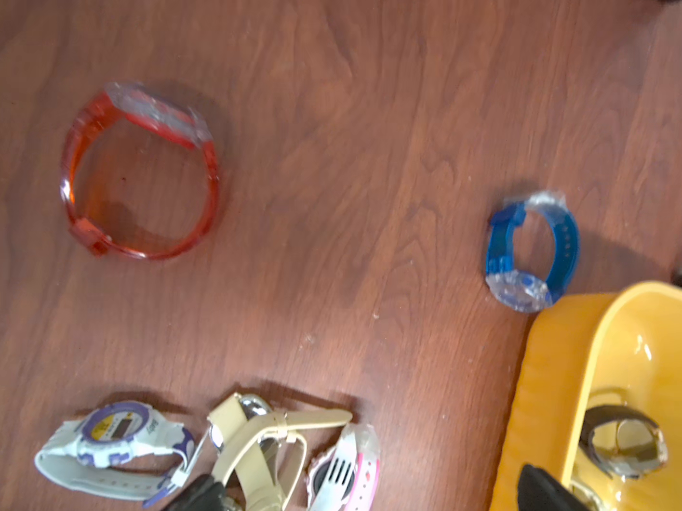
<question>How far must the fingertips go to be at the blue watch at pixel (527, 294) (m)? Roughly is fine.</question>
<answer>0.16</answer>
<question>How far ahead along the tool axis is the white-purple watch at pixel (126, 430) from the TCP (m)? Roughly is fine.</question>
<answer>0.05</answer>
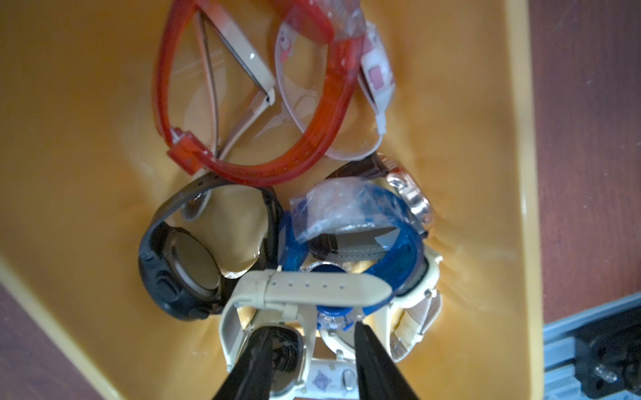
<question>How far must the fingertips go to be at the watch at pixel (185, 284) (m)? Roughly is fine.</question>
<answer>0.06</answer>
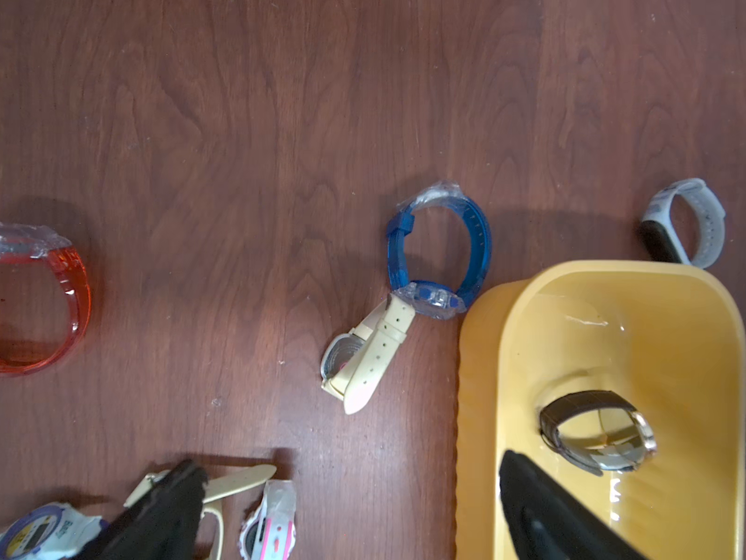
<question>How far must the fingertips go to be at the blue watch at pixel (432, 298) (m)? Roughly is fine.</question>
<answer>0.11</answer>
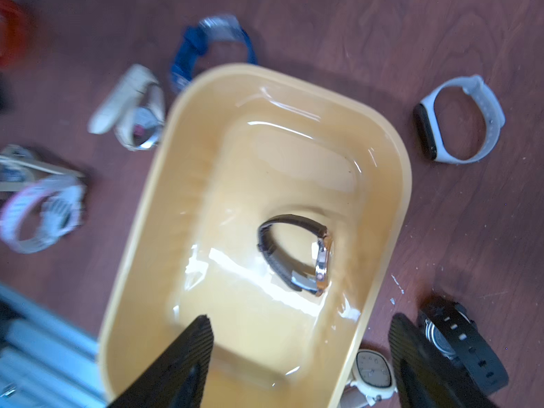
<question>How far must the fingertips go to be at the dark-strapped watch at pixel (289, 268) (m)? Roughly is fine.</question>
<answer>0.10</answer>
